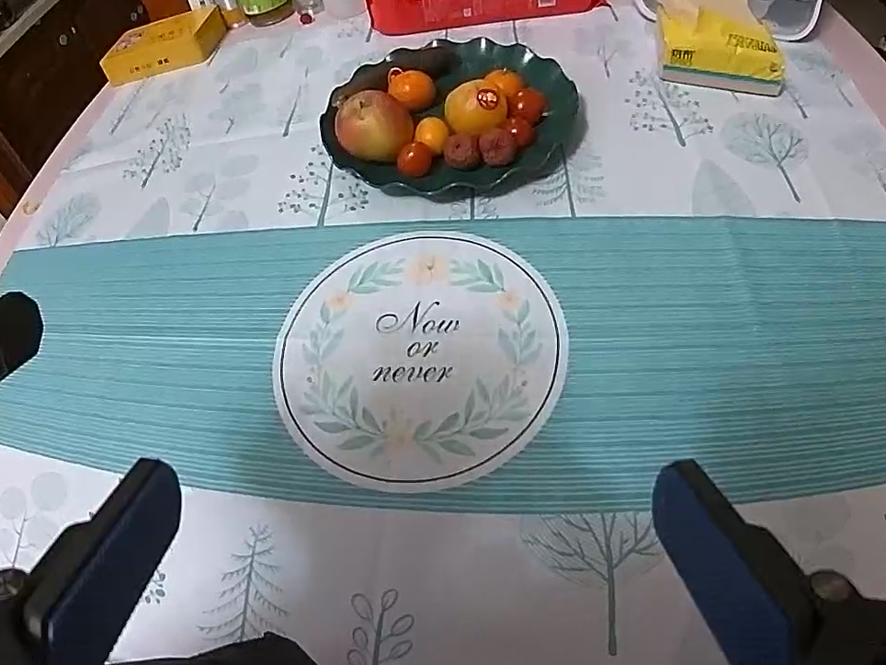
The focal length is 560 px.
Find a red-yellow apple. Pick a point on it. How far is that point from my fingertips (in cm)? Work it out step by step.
Where the fingertips would meet: at (420, 454), depth ≈ 12.9 cm
Red-yellow apple: at (374, 125), depth ≈ 45.4 cm
Ahead = object depth - fingertip depth = 45.4 - 12.9 = 32.5 cm
Right of the fingertips ≈ -3.6 cm
Down from the fingertips ≈ -18.2 cm
Straight-line distance = sqrt(ahead^2 + right^2 + down^2) = sqrt(32.5^2 + (-3.6)^2 + (-18.2)^2) = 37.4 cm
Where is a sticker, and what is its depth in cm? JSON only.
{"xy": [487, 98], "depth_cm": 45.5}
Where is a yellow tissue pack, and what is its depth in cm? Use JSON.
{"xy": [718, 48], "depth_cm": 47.1}
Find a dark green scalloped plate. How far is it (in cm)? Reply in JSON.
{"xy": [556, 125], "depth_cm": 47.7}
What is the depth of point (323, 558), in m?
0.31
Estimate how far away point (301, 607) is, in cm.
29.3
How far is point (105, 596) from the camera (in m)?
0.08
